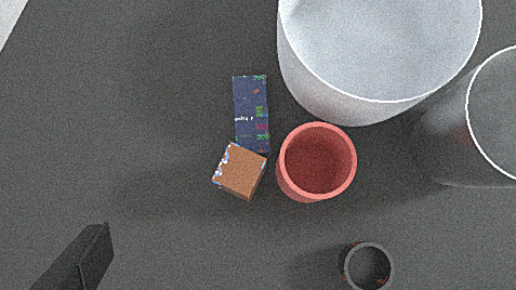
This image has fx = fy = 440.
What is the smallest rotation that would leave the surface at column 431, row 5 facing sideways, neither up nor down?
Around 3°.
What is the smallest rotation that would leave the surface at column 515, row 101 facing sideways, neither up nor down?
Around 5°.
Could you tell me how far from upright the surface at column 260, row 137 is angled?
Around 90°.
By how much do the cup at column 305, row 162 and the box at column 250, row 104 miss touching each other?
Around 0.7 cm.
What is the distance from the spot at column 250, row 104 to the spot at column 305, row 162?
Around 7.2 cm.
